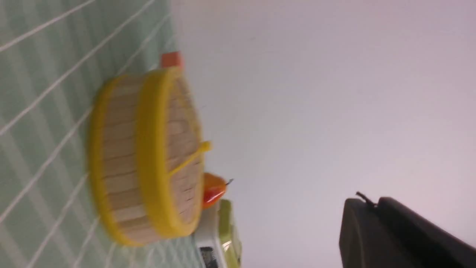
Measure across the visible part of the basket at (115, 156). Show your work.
Actual size ≈ 19.5 cm
Opposite edges: (132, 74), (165, 238)
Apparent size = sqrt((165 - 132)^2 + (238 - 74)^2) = 167 px
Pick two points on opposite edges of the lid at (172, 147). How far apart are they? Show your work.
Actual size ≈ 20.2 cm
Opposite edges: (172, 67), (174, 236)
Apparent size = sqrt((174 - 172)^2 + (236 - 67)^2) = 169 px
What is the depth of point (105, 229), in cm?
34.9
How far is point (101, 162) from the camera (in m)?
0.342
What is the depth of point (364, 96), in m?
0.757
